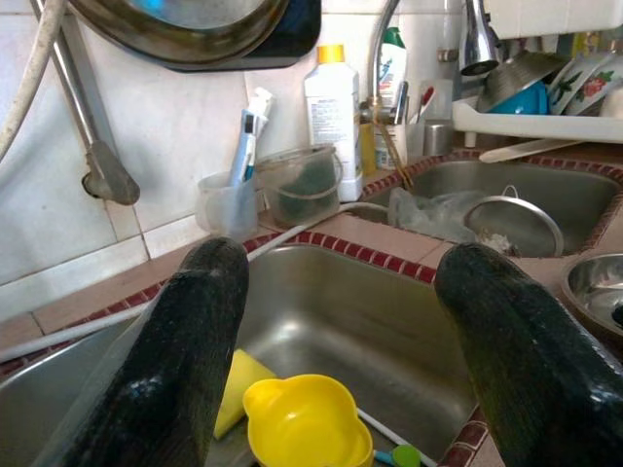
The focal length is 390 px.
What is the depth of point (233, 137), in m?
0.547
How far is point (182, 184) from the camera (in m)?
0.507
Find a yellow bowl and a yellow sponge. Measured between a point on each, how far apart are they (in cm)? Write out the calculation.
Yellow bowl: at (306, 423), depth ≈ 40.7 cm
Yellow sponge: at (247, 370), depth ≈ 47.8 cm
Offset across the image ≈ 7.9 cm
Depth offset = 47.8 - 40.7 = 7.1 cm
Distance = sqrt(offset across the image^2 + depth offset^2) = sqrt(7.9^2 + 7.1^2) = 10.6 cm
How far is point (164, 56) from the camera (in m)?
0.421
